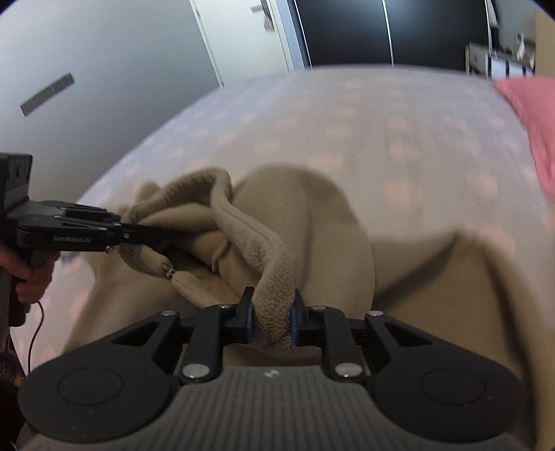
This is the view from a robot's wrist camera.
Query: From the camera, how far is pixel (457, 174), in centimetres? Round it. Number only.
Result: 38
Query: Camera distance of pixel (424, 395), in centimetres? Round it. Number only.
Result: 5
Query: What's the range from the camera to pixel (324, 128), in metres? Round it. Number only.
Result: 0.60
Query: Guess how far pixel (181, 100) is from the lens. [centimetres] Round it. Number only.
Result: 205
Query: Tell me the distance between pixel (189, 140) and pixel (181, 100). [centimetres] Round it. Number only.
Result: 169
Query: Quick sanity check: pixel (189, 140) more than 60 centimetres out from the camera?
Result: yes
